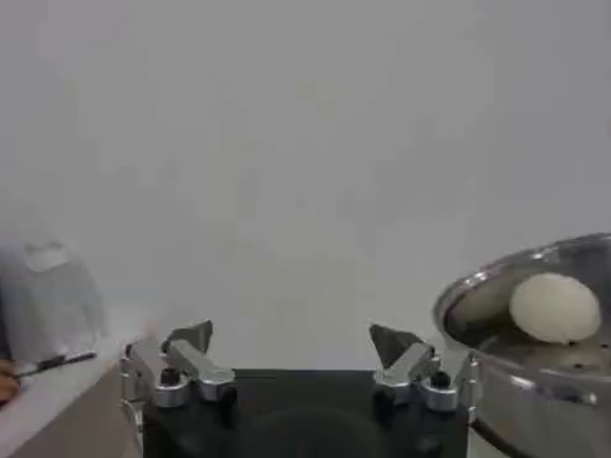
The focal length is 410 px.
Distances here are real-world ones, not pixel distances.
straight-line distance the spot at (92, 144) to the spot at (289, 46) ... 384 mm
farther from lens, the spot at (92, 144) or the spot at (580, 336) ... The spot at (92, 144)
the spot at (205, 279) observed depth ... 726 mm
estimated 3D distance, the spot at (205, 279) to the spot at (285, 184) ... 223 mm
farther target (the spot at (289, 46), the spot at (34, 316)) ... The spot at (34, 316)
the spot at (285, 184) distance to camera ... 683 mm
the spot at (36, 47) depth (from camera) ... 683 mm
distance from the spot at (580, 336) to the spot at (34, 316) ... 871 mm
